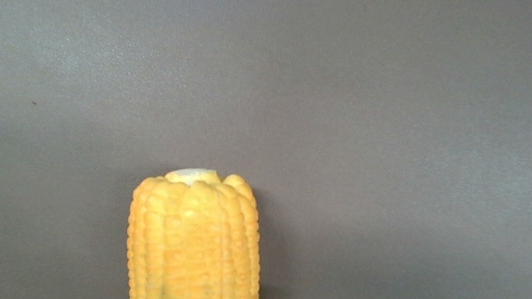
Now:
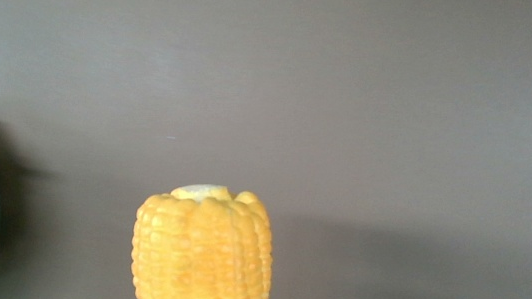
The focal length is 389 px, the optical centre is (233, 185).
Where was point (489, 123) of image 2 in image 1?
[460, 115]
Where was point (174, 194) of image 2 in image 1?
moved
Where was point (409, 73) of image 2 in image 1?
[329, 1]
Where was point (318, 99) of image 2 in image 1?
[158, 28]
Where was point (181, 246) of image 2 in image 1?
moved
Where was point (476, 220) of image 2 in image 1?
[418, 291]
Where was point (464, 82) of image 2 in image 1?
[425, 32]
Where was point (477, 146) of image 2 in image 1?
[435, 155]
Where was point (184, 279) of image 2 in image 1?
moved
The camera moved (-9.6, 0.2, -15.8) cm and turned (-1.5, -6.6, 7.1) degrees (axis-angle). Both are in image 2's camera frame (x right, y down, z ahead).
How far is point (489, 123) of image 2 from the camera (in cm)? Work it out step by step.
Match in image 1: (460, 115)
Lens distortion: small
Corrected for the turn = (460, 115) rotated by (1.5, 6.6, -7.1) degrees = (514, 66)
Disparity in y = 66 - 123 = -57 px
Pixels from centre = 66 - 185 = -119 px
Depth = (focal length × move down - pixels from centre × move ahead) / disparity = (389 × 0.2 - (-119) × (-15.8)) / (-57) = (77.8 - 1880.2) / (-57) = -1802.4 / (-57) = 31.6 cm
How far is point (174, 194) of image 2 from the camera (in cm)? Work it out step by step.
Match in image 1: it moved, so can't triangulate
Depth by eye ≈ 13.8 cm
